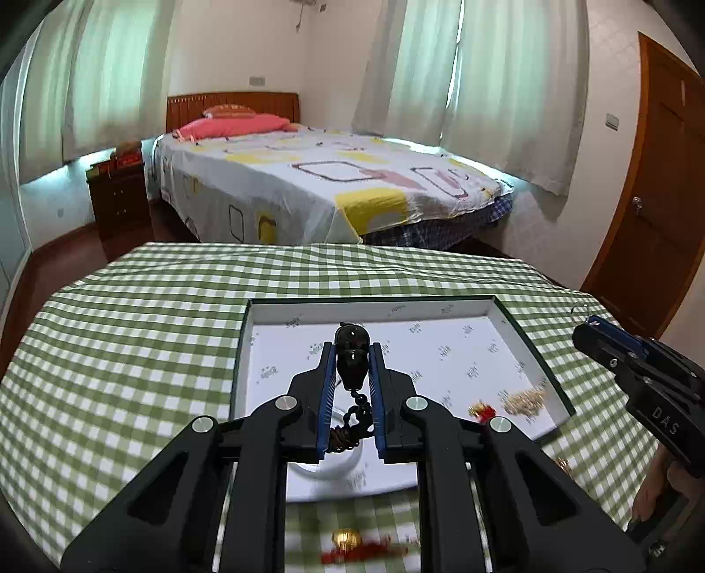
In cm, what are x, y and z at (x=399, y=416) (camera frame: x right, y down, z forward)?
(1.3, 3.8, 7.1)

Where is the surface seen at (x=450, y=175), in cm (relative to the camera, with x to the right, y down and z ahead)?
(44.8, -50.2, 112.0)

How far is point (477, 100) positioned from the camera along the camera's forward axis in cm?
126.8

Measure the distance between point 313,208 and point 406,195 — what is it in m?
0.240

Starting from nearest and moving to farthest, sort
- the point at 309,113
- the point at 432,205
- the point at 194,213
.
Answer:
the point at 432,205, the point at 194,213, the point at 309,113

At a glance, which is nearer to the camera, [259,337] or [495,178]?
[259,337]

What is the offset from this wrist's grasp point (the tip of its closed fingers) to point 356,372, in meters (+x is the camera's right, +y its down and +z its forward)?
(0.002, 0.004, -0.014)

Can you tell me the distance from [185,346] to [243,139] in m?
1.560

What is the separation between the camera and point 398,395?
80mm

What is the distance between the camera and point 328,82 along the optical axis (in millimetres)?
2030

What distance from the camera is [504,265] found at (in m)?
0.574

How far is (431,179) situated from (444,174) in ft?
0.686

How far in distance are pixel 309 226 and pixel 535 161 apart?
4.836 feet

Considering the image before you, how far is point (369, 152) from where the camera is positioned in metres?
1.162

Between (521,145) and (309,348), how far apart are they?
1.658 metres

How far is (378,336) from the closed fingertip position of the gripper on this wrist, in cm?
18.8

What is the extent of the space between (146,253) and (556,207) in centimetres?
190.0

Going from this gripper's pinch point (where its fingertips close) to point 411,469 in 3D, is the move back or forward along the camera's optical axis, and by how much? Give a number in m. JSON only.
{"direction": "forward", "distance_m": 0.055}

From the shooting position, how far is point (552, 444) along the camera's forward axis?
0.647 feet

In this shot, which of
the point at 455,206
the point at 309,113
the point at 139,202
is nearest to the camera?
the point at 455,206

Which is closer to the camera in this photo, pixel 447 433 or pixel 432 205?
pixel 447 433

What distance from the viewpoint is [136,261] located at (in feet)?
1.292

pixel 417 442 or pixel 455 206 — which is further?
pixel 455 206

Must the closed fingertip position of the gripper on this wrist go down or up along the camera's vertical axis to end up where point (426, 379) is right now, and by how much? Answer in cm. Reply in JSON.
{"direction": "down", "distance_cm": 6.6}

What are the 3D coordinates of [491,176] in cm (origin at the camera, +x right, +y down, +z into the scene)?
(87.1, -68.2, 145.9)

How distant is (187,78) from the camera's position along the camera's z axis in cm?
143.8

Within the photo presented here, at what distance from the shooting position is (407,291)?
0.385 metres
